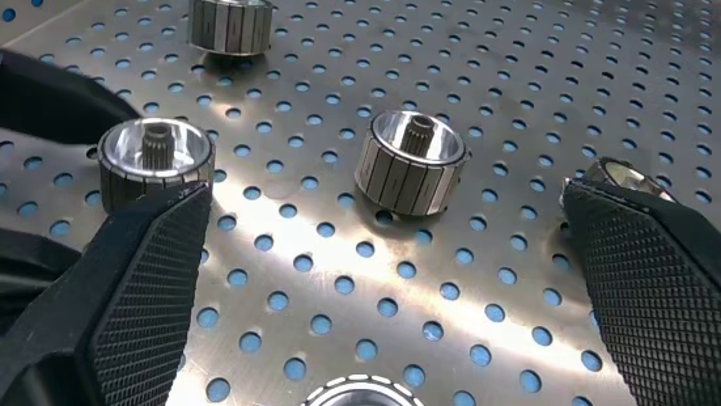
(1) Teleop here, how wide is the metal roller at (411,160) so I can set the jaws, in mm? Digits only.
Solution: 39
